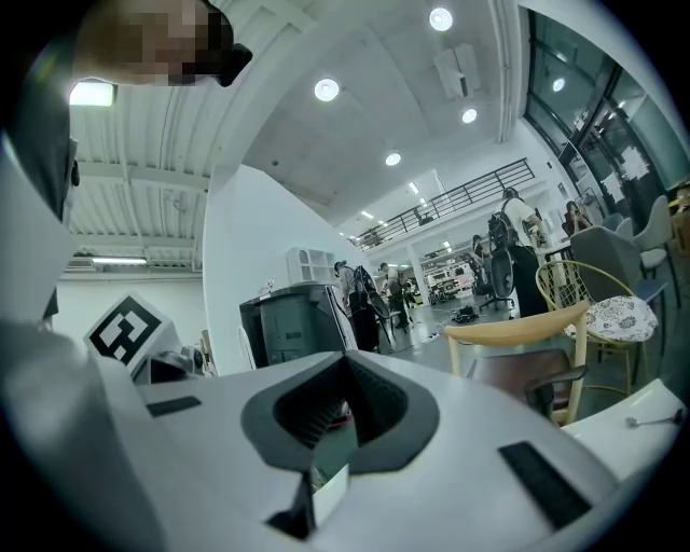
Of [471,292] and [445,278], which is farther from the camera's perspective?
[445,278]

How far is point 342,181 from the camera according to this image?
18.524 feet

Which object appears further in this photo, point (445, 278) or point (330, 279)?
point (445, 278)

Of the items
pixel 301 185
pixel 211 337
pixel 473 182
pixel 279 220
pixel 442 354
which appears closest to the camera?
pixel 211 337

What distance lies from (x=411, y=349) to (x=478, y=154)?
6.402 m

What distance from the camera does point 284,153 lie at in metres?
4.182

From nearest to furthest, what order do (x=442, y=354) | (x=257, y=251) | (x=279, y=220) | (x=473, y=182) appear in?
1. (x=442, y=354)
2. (x=257, y=251)
3. (x=279, y=220)
4. (x=473, y=182)

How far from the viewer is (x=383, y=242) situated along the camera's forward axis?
5.971m

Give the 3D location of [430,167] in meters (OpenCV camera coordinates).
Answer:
(3.213, -3.949, 5.101)

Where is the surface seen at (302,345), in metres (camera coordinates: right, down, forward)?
(-0.284, 0.484, 1.005)

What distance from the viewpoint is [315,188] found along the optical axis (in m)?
5.713

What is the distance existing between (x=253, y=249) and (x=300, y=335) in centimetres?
180.9

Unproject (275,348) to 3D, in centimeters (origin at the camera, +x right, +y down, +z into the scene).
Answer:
(-51.5, 56.4, 108.3)

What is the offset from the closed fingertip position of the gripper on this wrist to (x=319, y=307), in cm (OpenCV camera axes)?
(-17.7, 20.0, 103.5)

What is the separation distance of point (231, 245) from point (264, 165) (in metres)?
4.796

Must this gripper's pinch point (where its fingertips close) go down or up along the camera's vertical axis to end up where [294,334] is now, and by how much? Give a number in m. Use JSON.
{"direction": "down", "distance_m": 0.368}

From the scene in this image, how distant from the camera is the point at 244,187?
7.871ft

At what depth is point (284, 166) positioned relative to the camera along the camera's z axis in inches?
180.76

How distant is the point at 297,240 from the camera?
9.825 ft

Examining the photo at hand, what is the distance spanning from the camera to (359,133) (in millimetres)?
4022

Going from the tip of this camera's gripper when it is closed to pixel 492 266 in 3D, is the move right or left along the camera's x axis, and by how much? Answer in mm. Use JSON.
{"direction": "right", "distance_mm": 1488}

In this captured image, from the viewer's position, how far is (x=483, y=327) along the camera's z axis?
11.82 inches

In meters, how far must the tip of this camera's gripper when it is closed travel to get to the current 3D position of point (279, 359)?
1.212

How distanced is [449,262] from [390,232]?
237.8cm

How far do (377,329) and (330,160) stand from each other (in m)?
5.283

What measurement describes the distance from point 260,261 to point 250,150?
403.1cm

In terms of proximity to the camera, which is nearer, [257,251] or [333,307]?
[333,307]
